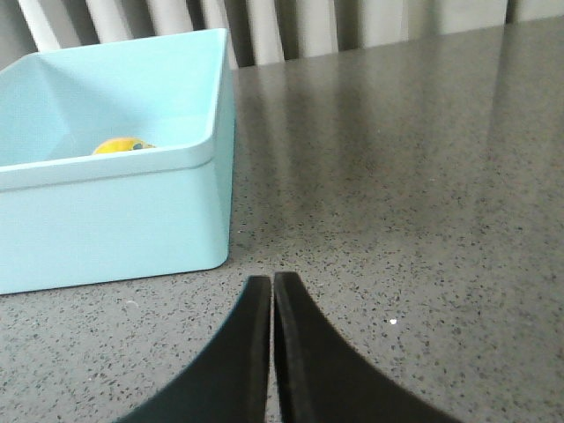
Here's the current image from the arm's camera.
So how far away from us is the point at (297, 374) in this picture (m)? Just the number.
0.071
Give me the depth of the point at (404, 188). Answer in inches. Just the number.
14.6
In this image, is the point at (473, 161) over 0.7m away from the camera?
no
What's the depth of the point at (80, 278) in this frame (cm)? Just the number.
30.2
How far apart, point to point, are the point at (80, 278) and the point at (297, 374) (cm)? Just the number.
27.3
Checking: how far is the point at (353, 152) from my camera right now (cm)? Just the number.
43.7
